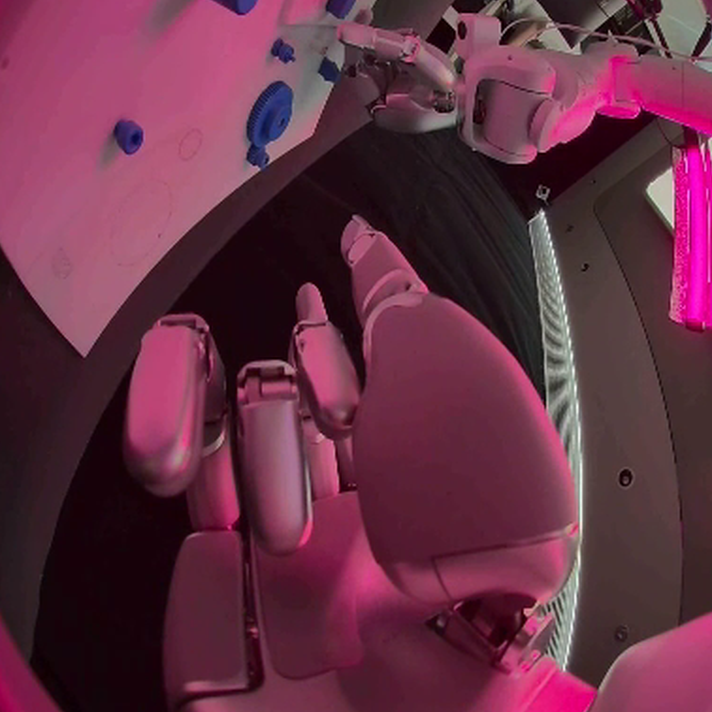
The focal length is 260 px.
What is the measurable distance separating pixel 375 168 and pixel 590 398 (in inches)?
60.30

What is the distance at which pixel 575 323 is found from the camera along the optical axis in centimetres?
135.8

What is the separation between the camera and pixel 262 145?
22.3 centimetres

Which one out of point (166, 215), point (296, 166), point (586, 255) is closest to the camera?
point (166, 215)

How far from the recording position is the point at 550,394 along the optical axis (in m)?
1.244

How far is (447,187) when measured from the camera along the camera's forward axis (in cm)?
136.5

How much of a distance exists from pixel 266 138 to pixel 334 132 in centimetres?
29.4

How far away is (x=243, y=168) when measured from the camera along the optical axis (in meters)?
0.243

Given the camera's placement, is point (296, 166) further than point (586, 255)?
No

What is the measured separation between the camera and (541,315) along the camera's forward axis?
1623 mm

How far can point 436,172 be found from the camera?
4.437 feet

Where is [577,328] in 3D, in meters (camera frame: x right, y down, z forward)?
(1.524, -0.136, 1.326)

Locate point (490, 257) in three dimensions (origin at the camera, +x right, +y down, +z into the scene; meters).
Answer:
(0.820, -0.484, 1.361)

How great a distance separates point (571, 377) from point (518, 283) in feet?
2.112

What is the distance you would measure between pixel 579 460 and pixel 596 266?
1.340 meters

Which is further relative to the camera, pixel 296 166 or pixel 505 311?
pixel 505 311

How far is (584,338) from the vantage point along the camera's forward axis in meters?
1.248

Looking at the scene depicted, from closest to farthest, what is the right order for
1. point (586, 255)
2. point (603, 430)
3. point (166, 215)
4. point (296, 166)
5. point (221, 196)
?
point (166, 215) < point (221, 196) < point (296, 166) < point (603, 430) < point (586, 255)

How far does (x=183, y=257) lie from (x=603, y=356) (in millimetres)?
1903

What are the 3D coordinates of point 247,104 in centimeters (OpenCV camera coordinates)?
(-10.2, -17.9, 17.4)

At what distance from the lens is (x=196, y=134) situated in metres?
0.146

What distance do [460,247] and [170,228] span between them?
1.255 meters

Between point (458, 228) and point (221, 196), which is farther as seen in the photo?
point (458, 228)
